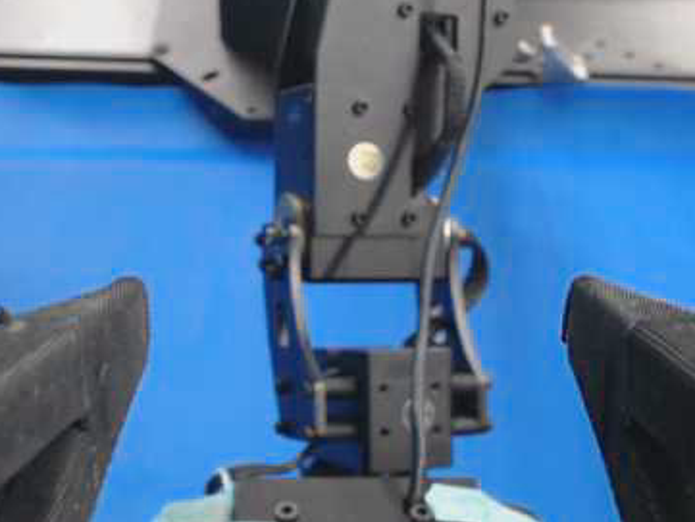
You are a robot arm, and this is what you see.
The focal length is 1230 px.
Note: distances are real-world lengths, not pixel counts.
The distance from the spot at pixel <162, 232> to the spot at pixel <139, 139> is seven centimetres.
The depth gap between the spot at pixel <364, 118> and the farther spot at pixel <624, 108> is thirty-two centimetres.
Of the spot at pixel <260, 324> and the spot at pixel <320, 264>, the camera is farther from the spot at pixel <260, 324>.
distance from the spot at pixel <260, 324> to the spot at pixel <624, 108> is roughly twenty-five centimetres
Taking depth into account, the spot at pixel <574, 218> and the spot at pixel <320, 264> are thirty-one centimetres apart.
